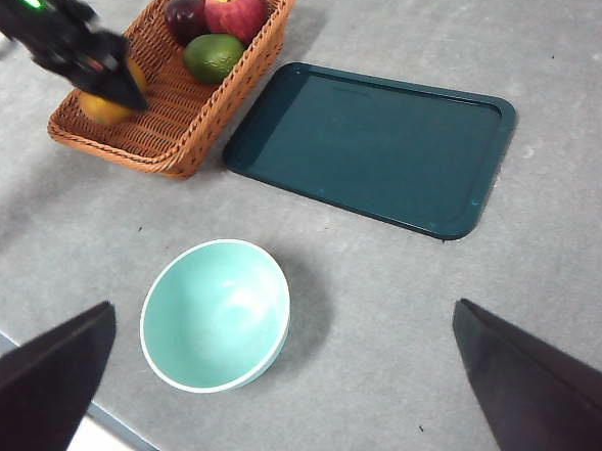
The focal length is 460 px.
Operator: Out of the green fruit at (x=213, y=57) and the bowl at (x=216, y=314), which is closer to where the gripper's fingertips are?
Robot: The bowl.
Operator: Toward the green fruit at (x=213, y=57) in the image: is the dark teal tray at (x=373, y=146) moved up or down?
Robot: Up.
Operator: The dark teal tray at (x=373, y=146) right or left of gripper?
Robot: Right.
